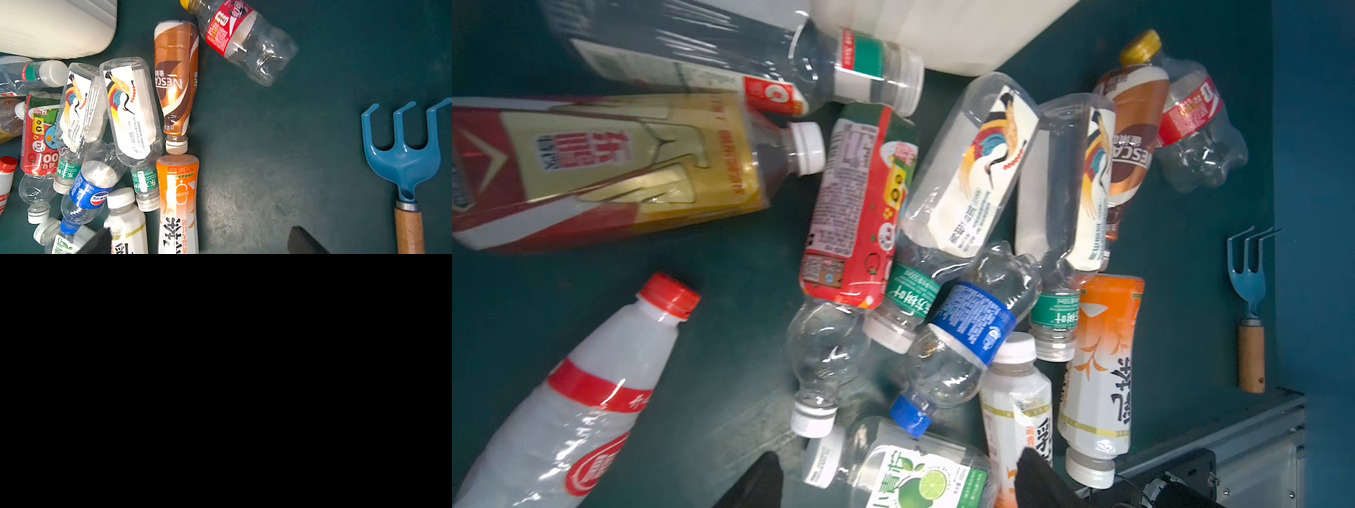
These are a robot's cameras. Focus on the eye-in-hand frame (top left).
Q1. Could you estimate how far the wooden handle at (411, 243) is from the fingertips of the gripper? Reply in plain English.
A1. Measured at the fingertips, my distance to the wooden handle at (411, 243) is 29.1 centimetres.

